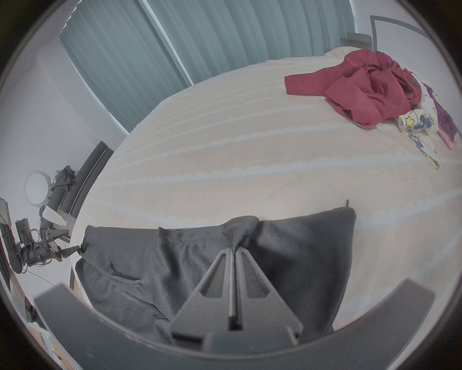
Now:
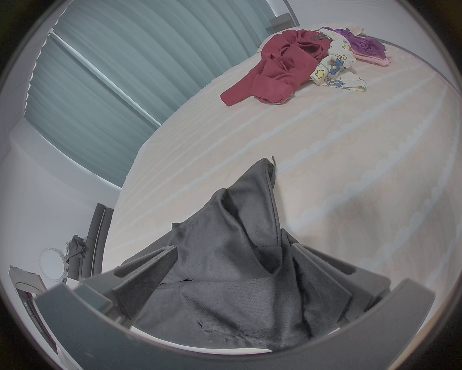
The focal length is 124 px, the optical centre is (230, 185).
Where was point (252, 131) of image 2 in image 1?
[321, 143]
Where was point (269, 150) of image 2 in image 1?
[344, 187]
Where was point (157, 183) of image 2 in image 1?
[164, 148]
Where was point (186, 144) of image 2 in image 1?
[218, 116]
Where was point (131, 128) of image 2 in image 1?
[161, 78]
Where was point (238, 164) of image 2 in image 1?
[294, 183]
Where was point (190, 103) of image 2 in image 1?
[234, 74]
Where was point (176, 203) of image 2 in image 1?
[178, 192]
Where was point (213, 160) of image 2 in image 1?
[253, 155]
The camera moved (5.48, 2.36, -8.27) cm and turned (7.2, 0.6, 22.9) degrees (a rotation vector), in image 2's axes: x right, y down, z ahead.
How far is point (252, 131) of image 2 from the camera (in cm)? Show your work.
In image 1: (321, 143)
Lens distortion: too large to triangulate
Estimated depth ≈ 24.1 cm
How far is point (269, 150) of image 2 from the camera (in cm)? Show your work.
In image 1: (344, 187)
Lens distortion: too large to triangulate
Estimated depth ≈ 19.4 cm
